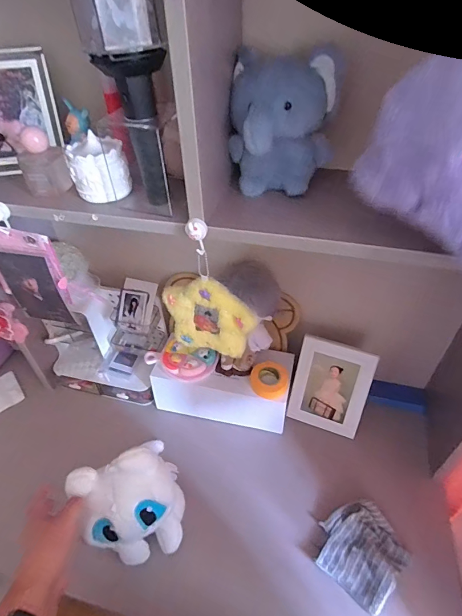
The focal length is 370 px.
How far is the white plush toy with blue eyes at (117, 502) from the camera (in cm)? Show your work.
Opposite edges: (82, 537), (185, 498)
True size ~ 16.8 cm
Size in the image = sqrt((185 - 82)**2 + (537 - 498)**2) = 110 px
Depth = focal length * true size / size in the image = 370 * 16.8 / 110 = 56.5 cm
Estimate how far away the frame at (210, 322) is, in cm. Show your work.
Opposite edges: (172, 318), (259, 318)
True size ~ 12.9 cm
Size in the image = 259 - 172 = 87 px
Depth = focal length * true size / size in the image = 370 * 12.9 / 87 = 54.9 cm
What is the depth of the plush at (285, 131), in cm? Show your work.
Opposite edges: (288, 55), (288, 196)
True size ~ 18.1 cm
Size in the image = 196 - 55 = 141 px
Depth = focal length * true size / size in the image = 370 * 18.1 / 141 = 47.5 cm
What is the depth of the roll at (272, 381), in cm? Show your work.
Opposite edges: (249, 380), (289, 380)
True size ~ 7.9 cm
Size in the image = 289 - 249 = 40 px
Depth = focal length * true size / size in the image = 370 * 7.9 / 40 = 73.1 cm
